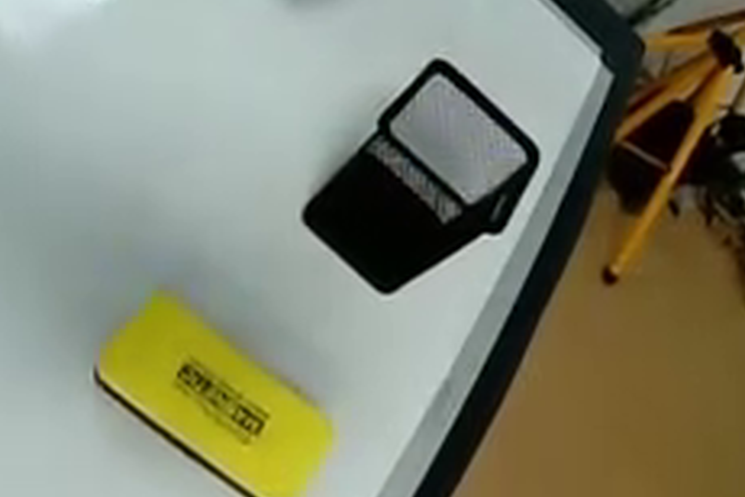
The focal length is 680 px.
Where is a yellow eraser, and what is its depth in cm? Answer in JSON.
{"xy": [166, 363], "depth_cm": 29.3}
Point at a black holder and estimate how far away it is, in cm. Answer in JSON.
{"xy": [430, 185], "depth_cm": 31.7}
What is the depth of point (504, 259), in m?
0.450
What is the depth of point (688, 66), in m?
1.649
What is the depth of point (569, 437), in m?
1.429
